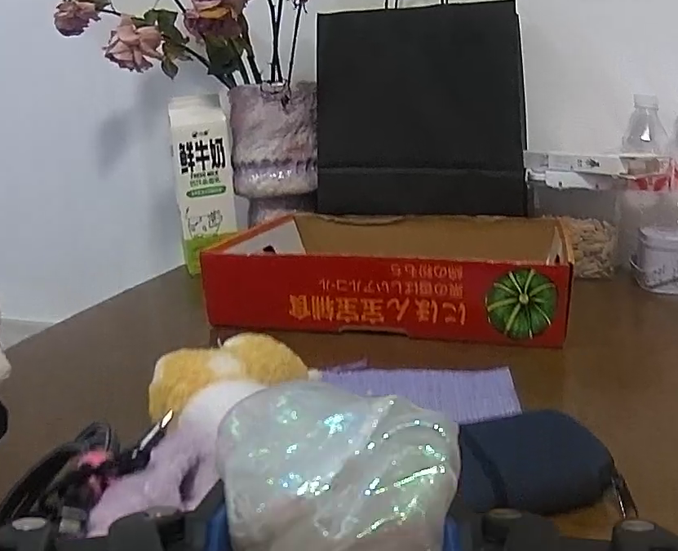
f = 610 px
How far away does point (573, 379) sit from the point where this was shot, in centimeters? Number only. -> 40.3
Can you tell me whether point (101, 288) or point (339, 525) is closer to the camera? -> point (339, 525)
nearer the camera? point (664, 121) or point (609, 410) -> point (609, 410)
Estimate the distance from the camera to point (16, 258). (in centimeters) Number only. -> 112.0
What's the distance to point (6, 280) from the camera position, in centimeters? Number only. -> 114.7
